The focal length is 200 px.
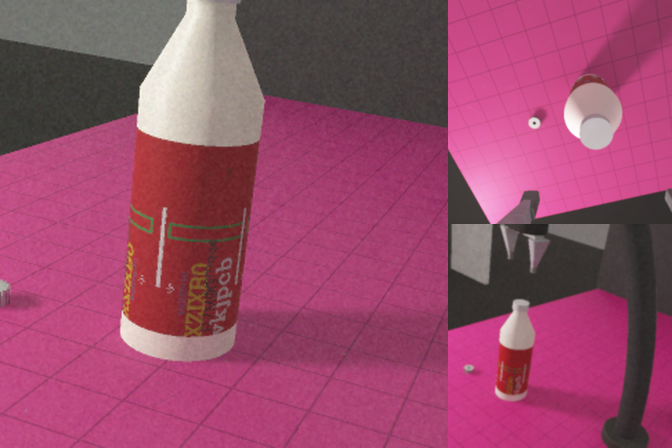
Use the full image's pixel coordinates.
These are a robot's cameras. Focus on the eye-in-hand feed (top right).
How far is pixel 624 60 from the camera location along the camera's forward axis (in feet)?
1.154

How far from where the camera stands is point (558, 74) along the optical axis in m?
0.372

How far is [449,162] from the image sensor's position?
1.172 m

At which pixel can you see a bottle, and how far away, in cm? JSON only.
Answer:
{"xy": [592, 103], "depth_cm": 20.3}

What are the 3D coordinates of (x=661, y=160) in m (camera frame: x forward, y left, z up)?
(0.389, -0.212, -0.102)

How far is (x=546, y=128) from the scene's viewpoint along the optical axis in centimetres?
40.0

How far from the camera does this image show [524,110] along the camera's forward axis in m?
0.396

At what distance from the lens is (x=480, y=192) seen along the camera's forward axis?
45.7cm

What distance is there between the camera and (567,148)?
1.331 feet

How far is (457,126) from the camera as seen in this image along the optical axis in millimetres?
420

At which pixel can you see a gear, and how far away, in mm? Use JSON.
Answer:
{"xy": [536, 120], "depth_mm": 387}

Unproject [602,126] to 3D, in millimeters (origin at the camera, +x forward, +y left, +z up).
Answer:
(171, -37, -13)
